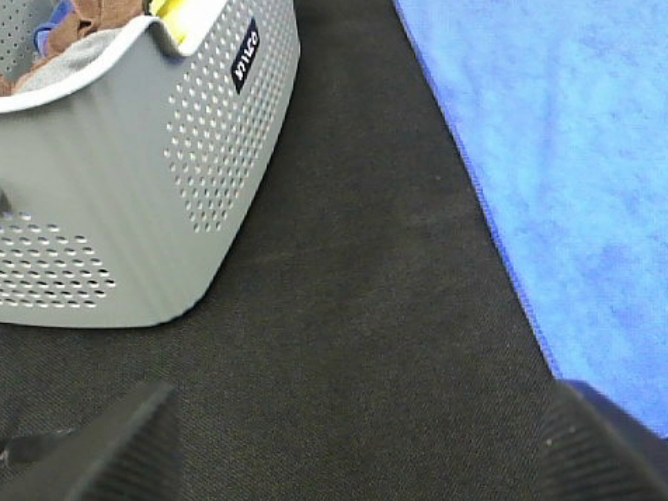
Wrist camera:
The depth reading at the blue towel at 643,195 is forty-seven centimetres.
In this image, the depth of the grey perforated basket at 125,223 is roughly thirty-seven centimetres.
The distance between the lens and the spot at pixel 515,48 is fifty-nine centimetres.
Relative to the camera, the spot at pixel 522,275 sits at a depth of forty-four centimetres.
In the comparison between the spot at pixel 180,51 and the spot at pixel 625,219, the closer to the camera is the spot at pixel 180,51.
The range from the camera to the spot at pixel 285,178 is fifty-three centimetres.
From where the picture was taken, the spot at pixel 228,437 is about forty centimetres away.
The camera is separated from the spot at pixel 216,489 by thirty-eight centimetres.
